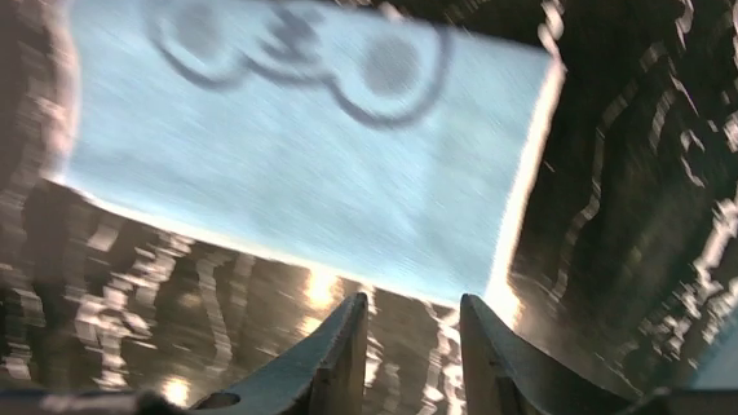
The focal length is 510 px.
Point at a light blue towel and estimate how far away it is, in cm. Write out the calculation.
Pixel: (294, 129)
Edge pixels: (76, 75), (530, 186)
Apparent size = √((530 - 76)² + (186 - 75)²) = 467 px
Actual size ≈ 25.5 cm
Distance = focal length · actual size / apparent size = 510 · 25.5 / 467 = 27.8 cm
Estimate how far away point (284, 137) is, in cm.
26.2
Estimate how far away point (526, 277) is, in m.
0.259
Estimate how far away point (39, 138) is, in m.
0.315
